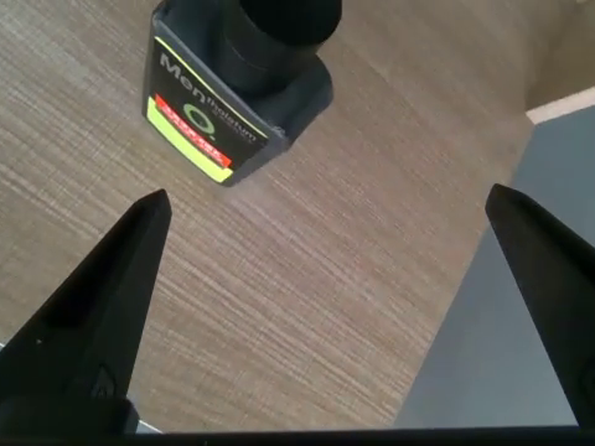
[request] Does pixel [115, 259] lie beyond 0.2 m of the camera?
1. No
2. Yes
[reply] 1
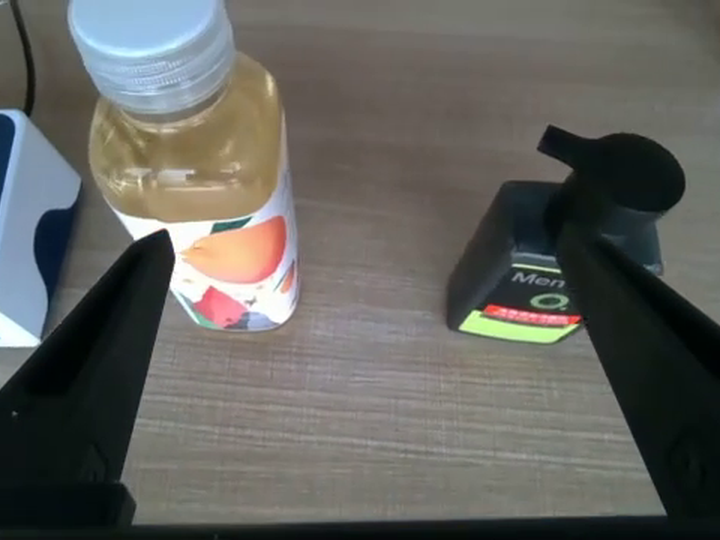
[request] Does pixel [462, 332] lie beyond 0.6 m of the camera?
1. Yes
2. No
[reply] 2
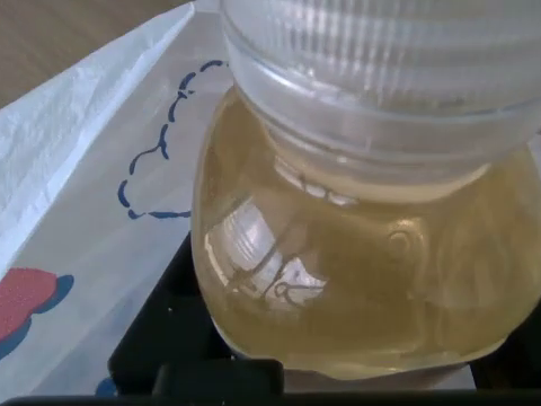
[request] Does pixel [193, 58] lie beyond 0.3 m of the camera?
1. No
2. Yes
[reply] 1
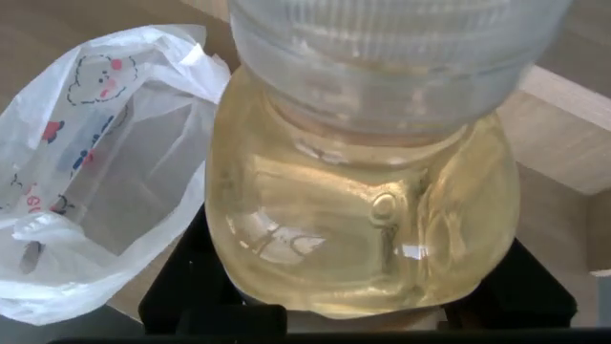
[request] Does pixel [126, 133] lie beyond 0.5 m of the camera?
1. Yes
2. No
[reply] 2
